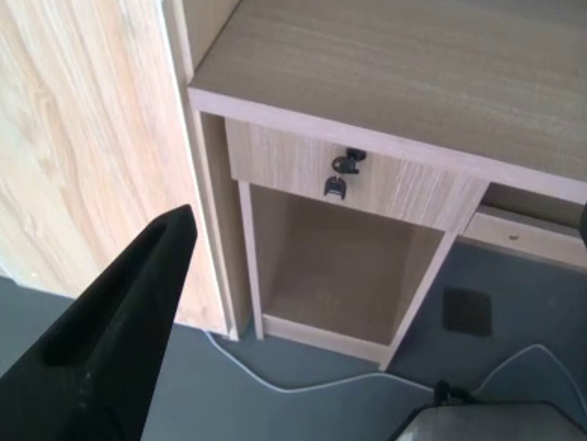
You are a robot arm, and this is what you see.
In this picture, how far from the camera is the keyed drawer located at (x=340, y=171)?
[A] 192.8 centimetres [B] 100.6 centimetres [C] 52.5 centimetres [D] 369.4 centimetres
[C]
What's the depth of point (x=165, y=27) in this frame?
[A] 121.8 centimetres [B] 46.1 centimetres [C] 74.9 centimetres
[B]
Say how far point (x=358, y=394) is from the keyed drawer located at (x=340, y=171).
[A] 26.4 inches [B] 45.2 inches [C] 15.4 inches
[A]
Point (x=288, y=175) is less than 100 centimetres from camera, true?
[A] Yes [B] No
[A]
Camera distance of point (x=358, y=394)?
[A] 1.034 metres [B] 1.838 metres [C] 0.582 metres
[A]
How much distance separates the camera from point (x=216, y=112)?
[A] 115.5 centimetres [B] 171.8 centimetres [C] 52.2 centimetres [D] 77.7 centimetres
[C]
